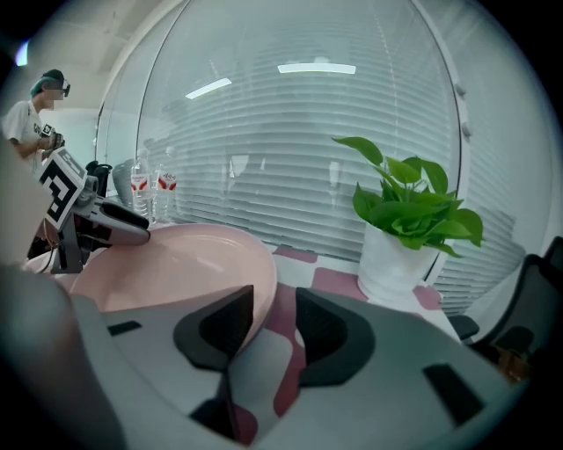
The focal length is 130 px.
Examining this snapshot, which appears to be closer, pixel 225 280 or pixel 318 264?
pixel 225 280

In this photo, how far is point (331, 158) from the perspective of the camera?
0.757ft

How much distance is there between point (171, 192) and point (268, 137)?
0.953 feet

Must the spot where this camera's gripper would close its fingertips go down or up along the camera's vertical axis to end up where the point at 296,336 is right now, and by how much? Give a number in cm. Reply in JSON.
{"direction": "down", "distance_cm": 5.6}

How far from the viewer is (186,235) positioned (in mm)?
199

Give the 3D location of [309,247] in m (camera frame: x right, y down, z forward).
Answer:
(0.076, 0.053, 0.298)

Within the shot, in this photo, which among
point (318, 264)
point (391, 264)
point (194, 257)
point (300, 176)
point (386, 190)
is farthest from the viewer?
point (300, 176)

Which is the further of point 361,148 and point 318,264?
point 318,264

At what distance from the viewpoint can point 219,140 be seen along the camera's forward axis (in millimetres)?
291

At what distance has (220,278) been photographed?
0.15 m

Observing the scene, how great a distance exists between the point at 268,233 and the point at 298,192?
0.392 feet

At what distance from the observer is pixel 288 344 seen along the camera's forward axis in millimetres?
98

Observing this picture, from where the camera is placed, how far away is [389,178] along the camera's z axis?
131 millimetres

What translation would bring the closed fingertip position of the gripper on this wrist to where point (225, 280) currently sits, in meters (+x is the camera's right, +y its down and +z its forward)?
(-0.055, 0.016, 0.044)

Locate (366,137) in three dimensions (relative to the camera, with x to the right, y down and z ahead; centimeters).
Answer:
(17.0, -16.5, 19.6)

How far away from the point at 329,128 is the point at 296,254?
0.841 ft

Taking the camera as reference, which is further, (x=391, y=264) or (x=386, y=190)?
(x=386, y=190)

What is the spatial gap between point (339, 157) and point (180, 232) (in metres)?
0.32

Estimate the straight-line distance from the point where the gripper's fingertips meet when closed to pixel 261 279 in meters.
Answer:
0.04

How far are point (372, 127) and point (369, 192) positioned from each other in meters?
0.14

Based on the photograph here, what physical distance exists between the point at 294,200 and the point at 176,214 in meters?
0.43

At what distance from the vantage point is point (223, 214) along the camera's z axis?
347 mm

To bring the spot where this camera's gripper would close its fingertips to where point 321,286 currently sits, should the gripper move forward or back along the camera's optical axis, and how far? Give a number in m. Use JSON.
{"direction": "forward", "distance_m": 0.070}

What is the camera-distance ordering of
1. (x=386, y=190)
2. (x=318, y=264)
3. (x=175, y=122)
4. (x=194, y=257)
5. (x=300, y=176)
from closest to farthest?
(x=386, y=190) → (x=194, y=257) → (x=318, y=264) → (x=300, y=176) → (x=175, y=122)

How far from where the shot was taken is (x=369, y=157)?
0.507 ft

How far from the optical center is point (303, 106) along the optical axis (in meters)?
0.21

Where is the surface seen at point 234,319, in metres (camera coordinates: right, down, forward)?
(-0.028, 0.063, 0.075)
